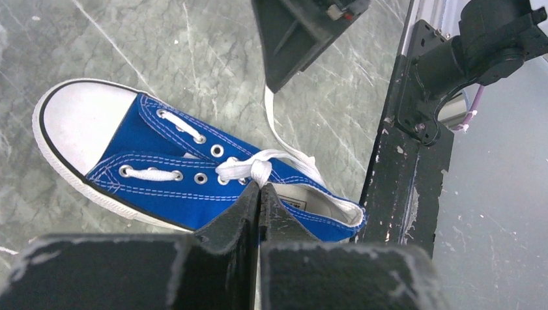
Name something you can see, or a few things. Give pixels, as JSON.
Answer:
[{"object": "laces", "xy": [259, 169]}]

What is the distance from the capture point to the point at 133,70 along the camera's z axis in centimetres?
24.9

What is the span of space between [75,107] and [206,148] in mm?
91

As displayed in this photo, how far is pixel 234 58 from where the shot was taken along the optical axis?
29.4cm

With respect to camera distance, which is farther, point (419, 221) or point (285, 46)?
point (419, 221)

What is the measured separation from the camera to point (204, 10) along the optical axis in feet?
0.957

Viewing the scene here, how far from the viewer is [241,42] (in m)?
0.301

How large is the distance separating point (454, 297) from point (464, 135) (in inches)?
9.20

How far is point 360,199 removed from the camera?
32.8 centimetres

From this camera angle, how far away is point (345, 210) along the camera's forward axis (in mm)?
231

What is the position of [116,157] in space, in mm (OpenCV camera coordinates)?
(-108, 2, 192)

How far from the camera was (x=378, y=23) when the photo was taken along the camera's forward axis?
0.404m

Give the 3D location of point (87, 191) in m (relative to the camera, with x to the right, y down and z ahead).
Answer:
(-0.130, 0.026, 0.194)

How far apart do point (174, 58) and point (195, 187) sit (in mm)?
134

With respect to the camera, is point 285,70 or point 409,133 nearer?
point 285,70

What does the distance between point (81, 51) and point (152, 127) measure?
0.356ft

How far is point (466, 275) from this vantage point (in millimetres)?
361

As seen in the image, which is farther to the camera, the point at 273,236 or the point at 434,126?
the point at 434,126
